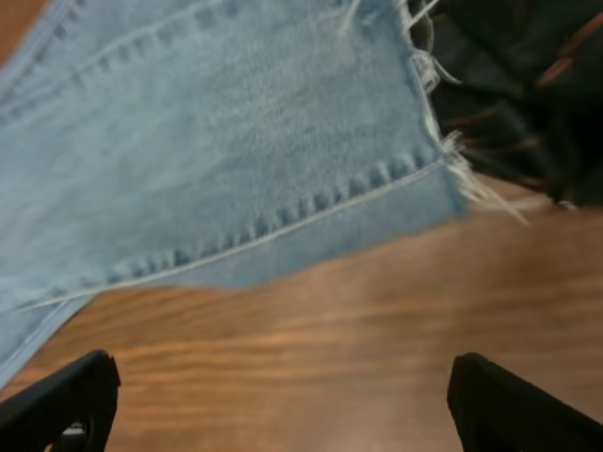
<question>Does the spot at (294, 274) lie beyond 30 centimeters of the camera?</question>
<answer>no</answer>
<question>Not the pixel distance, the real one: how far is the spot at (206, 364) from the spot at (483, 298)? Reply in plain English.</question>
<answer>~15.4 centimeters</answer>
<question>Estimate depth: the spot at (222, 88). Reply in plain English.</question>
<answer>It's 22.0 centimeters away.</answer>
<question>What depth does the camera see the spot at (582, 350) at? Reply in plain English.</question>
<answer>It's roughly 17.2 centimeters from the lens.</answer>
